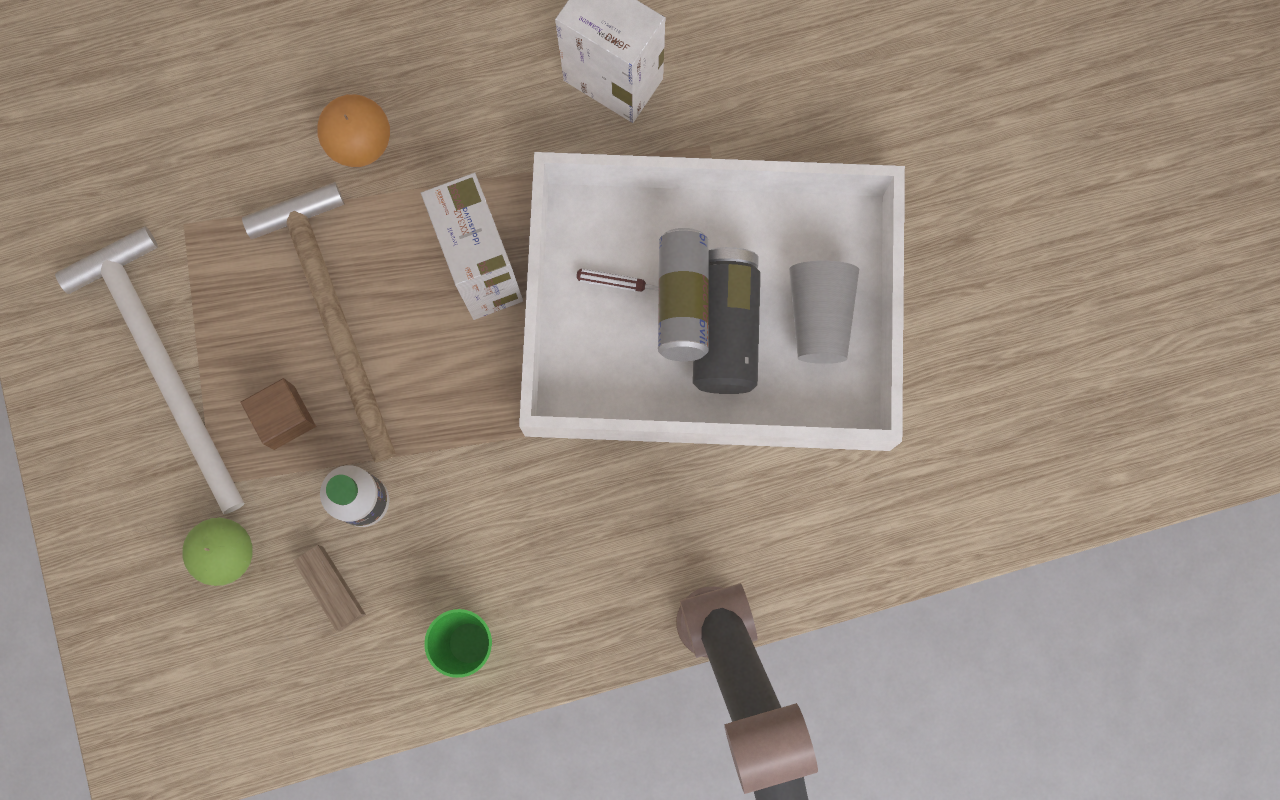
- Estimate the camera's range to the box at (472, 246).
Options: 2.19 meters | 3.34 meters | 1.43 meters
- 1.43 meters
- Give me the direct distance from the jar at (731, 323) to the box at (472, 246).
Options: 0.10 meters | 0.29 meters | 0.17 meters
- 0.29 meters
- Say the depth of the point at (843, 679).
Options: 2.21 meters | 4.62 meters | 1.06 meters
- 2.21 meters
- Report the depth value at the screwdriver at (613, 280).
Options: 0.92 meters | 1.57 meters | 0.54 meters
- 1.57 meters
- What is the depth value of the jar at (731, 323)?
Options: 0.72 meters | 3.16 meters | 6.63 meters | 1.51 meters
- 1.51 meters
